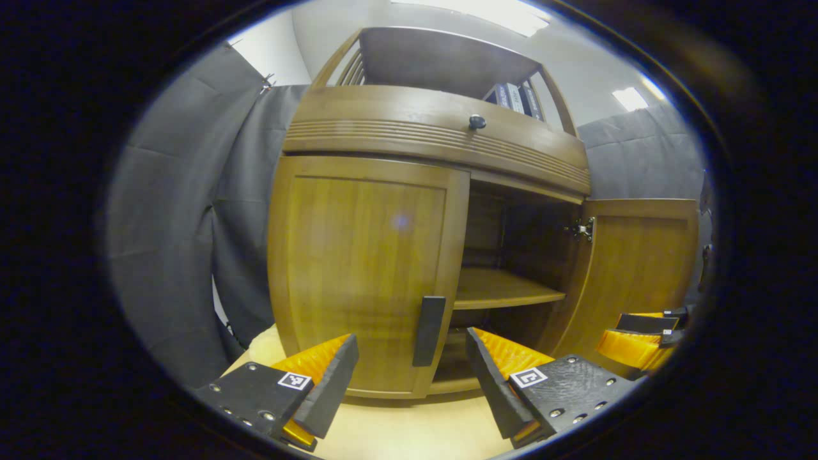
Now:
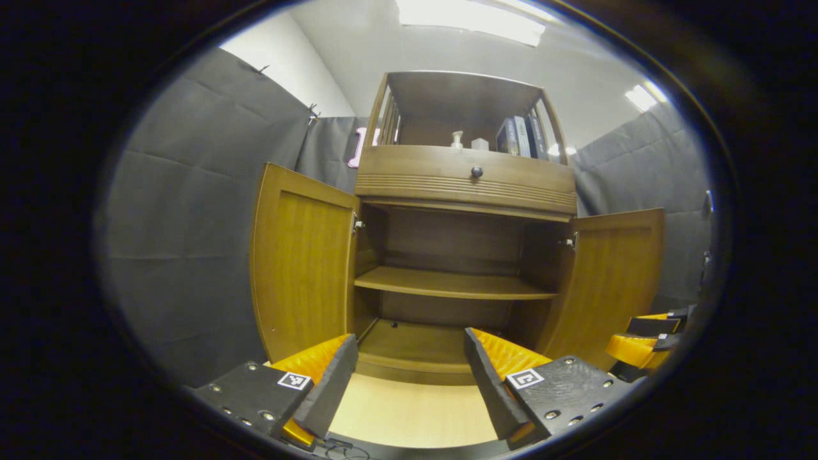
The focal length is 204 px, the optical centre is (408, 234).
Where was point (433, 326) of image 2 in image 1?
hidden
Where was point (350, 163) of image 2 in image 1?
hidden
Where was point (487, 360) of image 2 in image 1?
on the gripper
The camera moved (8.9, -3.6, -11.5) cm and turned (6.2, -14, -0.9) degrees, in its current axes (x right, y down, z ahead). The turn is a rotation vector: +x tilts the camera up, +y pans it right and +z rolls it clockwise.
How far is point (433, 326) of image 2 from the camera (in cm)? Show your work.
Same point in image 1: hidden, so can't triangulate
Depth ~ 74.9 cm
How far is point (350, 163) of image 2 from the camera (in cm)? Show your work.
Same point in image 1: hidden, so can't triangulate
Depth ~ 103.1 cm
